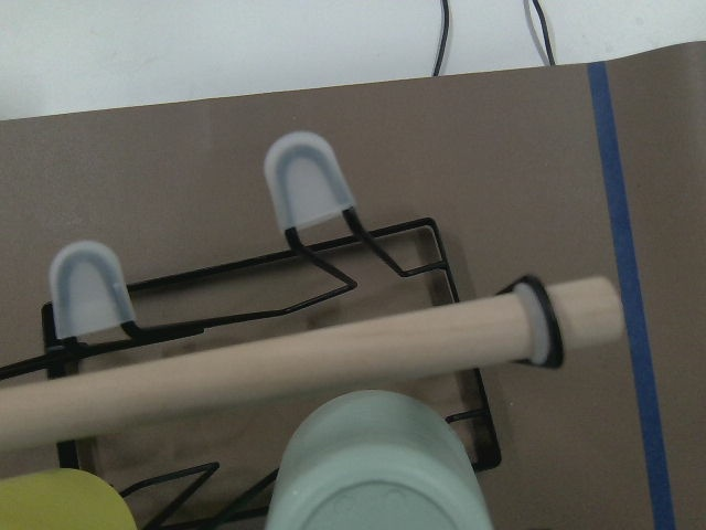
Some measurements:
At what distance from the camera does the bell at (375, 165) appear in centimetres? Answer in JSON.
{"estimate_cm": null}
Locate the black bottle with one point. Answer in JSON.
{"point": null}
Judging from the image, how far is the wooden dowel at (332, 352) from the spot at (248, 85) in centimetres? Answer in JSON.
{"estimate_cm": 37.3}
